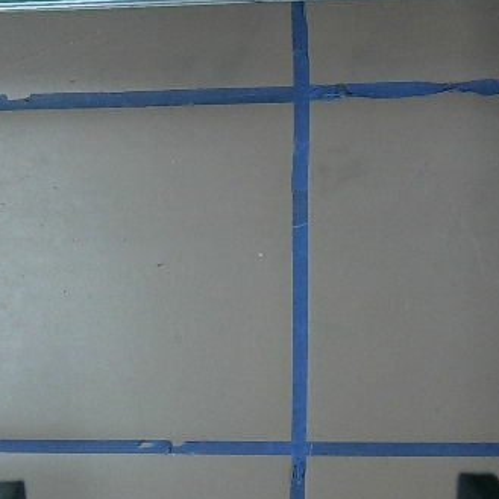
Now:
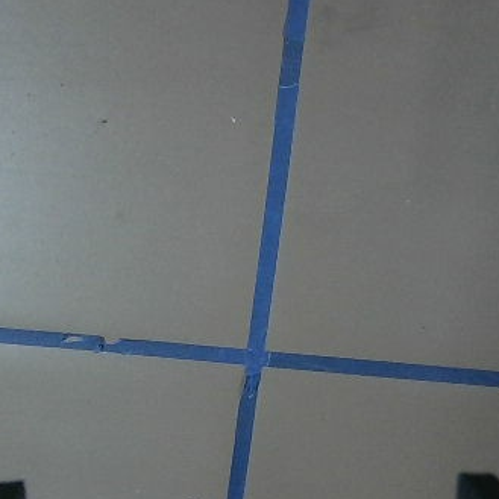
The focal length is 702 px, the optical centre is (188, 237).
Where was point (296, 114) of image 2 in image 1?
[309, 246]
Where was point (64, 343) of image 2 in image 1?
[139, 449]
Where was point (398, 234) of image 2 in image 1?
[403, 333]
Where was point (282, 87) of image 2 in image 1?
[295, 226]
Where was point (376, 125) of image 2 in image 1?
[373, 248]
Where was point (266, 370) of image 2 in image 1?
[310, 459]
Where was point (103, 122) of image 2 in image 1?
[159, 265]
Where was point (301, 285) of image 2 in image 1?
[330, 383]
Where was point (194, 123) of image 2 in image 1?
[230, 260]
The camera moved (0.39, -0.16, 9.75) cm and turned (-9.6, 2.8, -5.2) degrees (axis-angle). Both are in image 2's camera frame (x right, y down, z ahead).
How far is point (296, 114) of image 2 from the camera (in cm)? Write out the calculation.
Match in image 1: (309, 246)
Lens distortion: small
Corrected for the turn = (309, 246) rotated by (9.6, -2.8, 5.2) degrees = (279, 138)
Shift in y = 138 - 114 = 24 px
Pixels from centre = 138 - 237 = -99 px
Depth = (focal length * move down - pixels from centre * move ahead) / shift = (702 * (-0.16) - (-99) * 9.75) / 24 = (-112.32 - (-965.25)) / 24 = 852.93 / 24 = 35.5 cm
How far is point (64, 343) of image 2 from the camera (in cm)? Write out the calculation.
Match in image 1: (139, 449)
Lens distortion: small
Corrected for the turn = (139, 449) rotated by (9.6, -2.8, 5.2) degrees = (93, 320)
Shift in x = 93 - 64 = 29 px
Pixels from centre = 93 - 188 = -95 px
Depth = (focal length * move right - pixels from centre * move ahead) / shift = (702 * 0.39 - (-95) * 9.75) / 29 = (273.78 - (-926.25)) / 29 = 1200.03 / 29 = 41.4 cm
